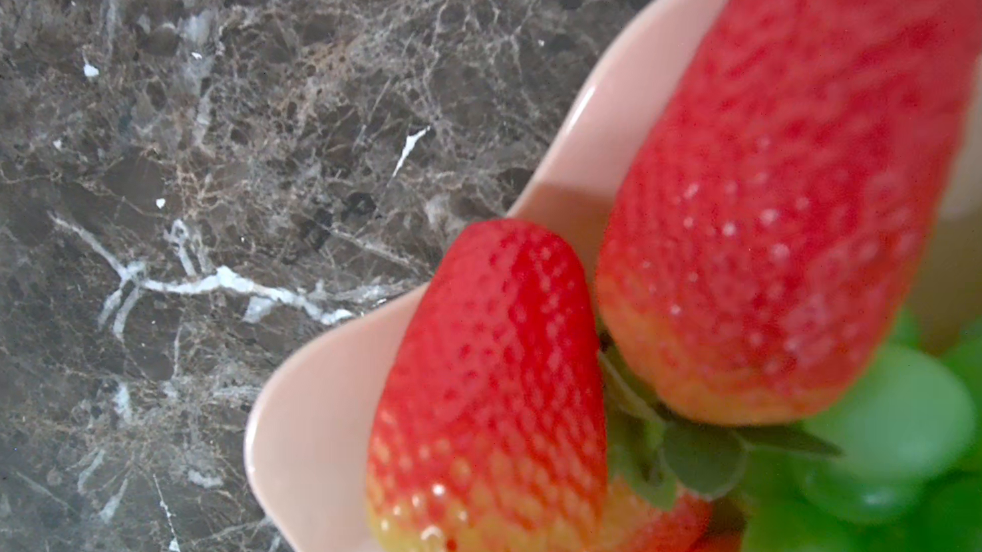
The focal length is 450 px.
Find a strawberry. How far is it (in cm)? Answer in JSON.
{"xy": [490, 415], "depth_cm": 6.3}
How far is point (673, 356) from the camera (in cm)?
6.0
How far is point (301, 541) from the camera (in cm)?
9.7
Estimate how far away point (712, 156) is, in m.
0.053
